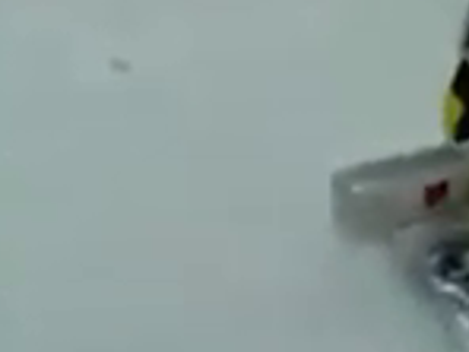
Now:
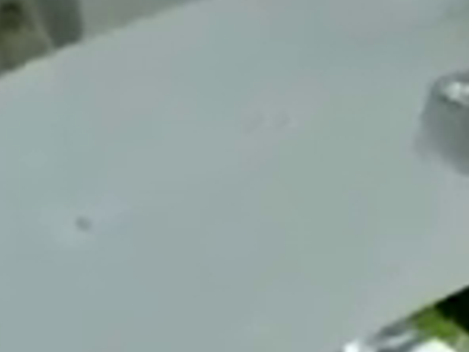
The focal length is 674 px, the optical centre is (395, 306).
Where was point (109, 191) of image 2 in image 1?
[153, 42]
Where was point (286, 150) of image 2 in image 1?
[350, 25]
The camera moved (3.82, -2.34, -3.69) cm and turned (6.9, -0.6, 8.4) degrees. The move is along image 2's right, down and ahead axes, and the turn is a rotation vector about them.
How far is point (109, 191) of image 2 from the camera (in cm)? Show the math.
Match in image 1: (153, 42)
Lens distortion: too large to triangulate
Depth by eye ≈ 57.2 cm
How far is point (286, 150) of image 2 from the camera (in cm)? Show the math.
Match in image 1: (350, 25)
Lens distortion: too large to triangulate
Depth by eye ≈ 61.0 cm
